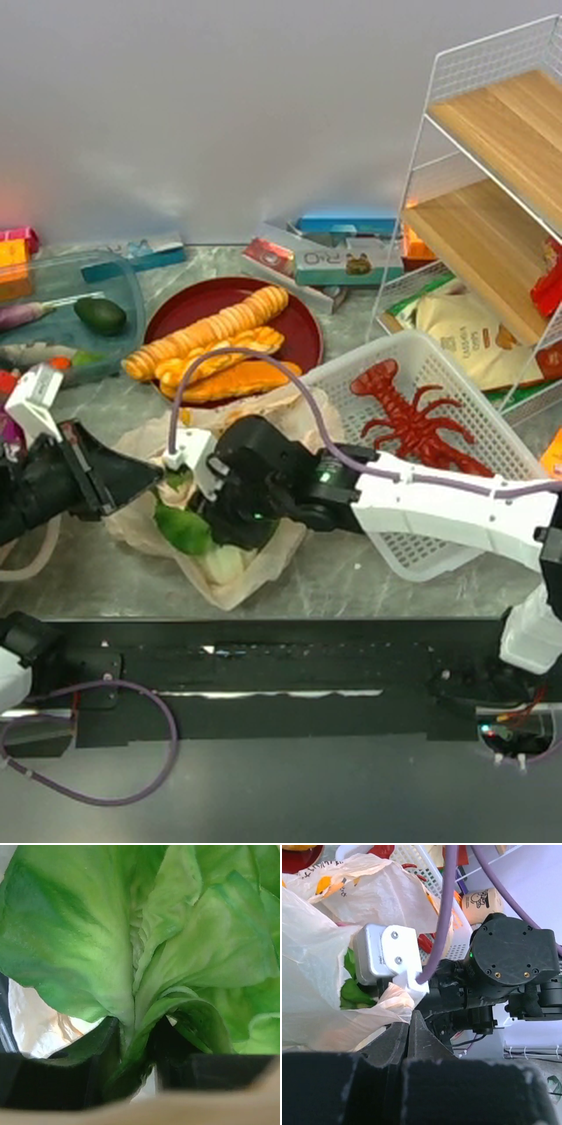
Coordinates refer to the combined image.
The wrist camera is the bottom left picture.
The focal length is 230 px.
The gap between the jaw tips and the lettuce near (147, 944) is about 2.2 inches.
